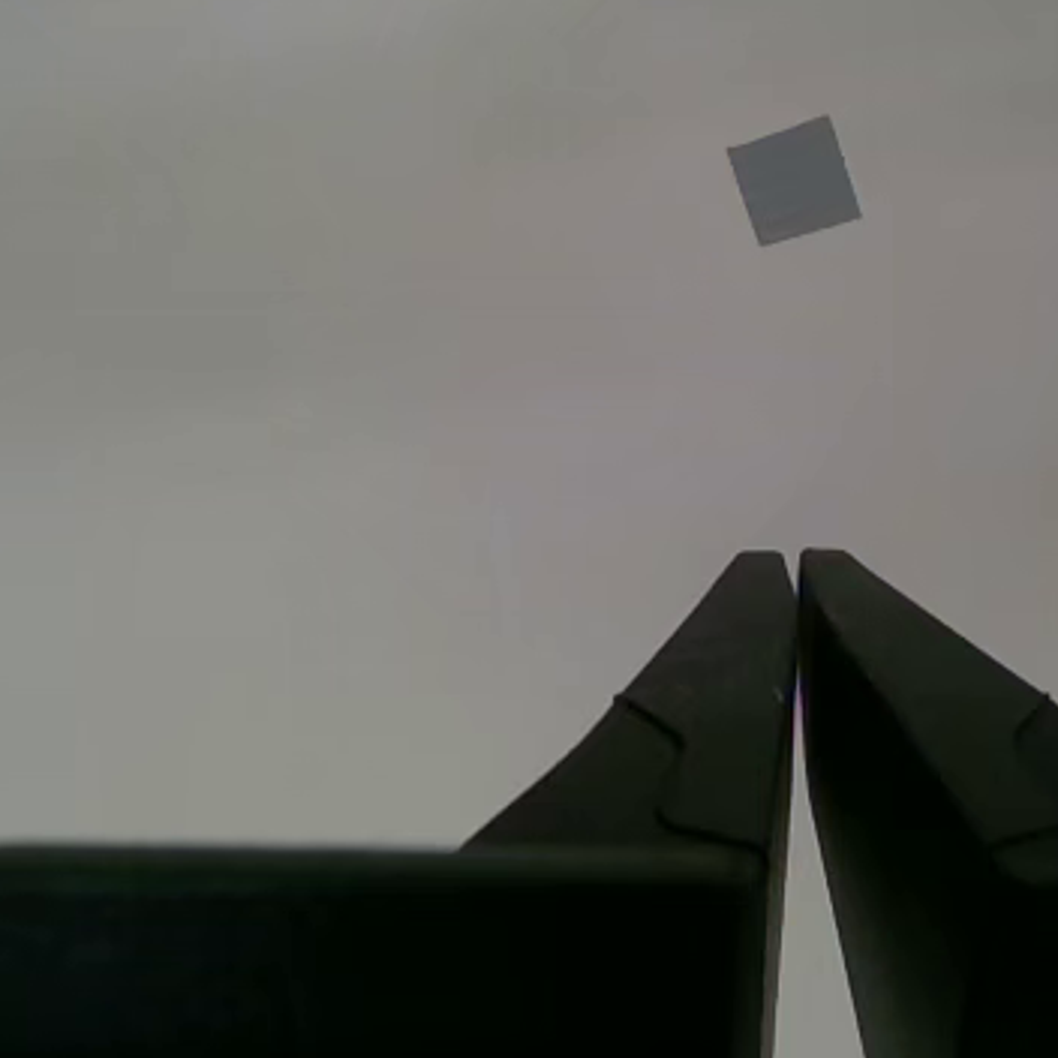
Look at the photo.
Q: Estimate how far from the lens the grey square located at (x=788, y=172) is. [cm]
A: approximately 25.4 cm
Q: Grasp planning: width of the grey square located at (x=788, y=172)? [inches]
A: approximately 0.9 in
